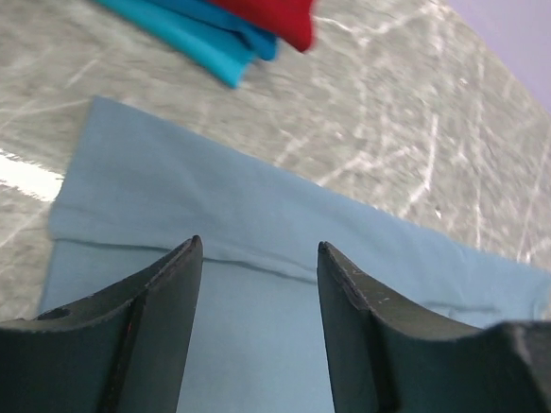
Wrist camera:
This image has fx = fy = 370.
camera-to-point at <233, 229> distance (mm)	305
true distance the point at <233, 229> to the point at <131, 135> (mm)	106
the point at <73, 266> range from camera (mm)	242
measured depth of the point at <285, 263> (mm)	330
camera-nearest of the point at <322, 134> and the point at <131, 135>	point at <131, 135>
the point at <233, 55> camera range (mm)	295
